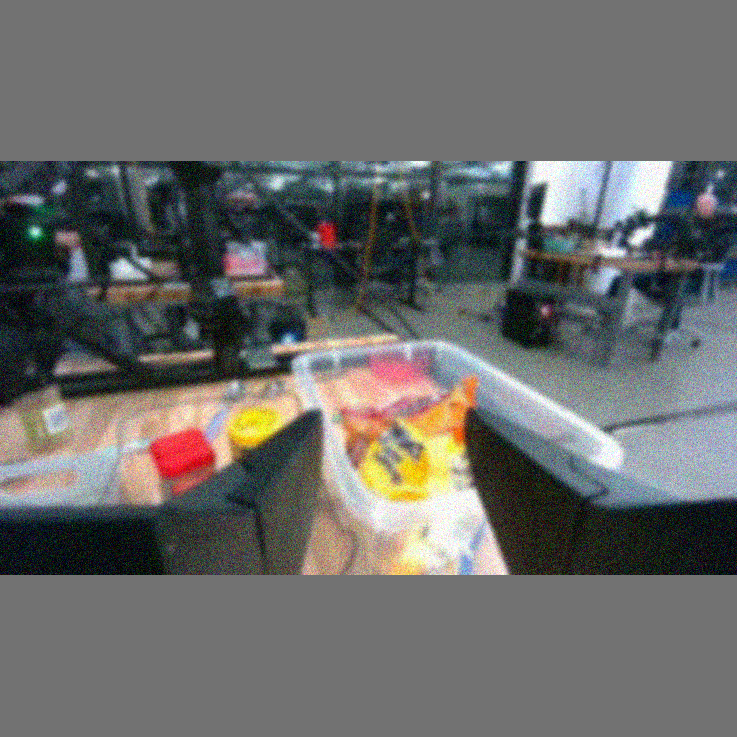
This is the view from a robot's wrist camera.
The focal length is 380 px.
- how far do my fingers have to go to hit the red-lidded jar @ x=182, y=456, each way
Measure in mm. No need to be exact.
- 177 millimetres left / 139 millimetres down / 192 millimetres forward.
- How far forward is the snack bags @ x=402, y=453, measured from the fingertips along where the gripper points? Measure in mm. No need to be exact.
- 135 millimetres.
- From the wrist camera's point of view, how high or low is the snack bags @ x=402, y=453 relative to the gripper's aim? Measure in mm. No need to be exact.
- 96 millimetres down.
